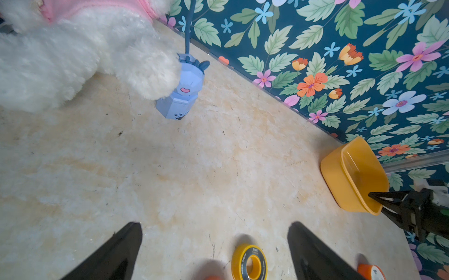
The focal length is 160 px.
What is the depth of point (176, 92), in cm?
23.3
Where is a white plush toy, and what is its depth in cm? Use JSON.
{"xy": [77, 38], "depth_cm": 17.9}
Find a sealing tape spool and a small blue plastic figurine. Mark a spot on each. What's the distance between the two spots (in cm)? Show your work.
Sealing tape spool: at (247, 252), depth ≈ 23.8 cm
Small blue plastic figurine: at (173, 106), depth ≈ 24.9 cm
Offset in the image plane ≈ 23.9 cm
Depth offset = 24.9 - 23.8 = 1.1 cm
Straight-line distance = sqrt(offset in the image plane^2 + depth offset^2) = sqrt(23.9^2 + 1.1^2) = 23.9 cm
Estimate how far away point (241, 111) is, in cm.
38.0
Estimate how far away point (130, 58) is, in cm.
15.6
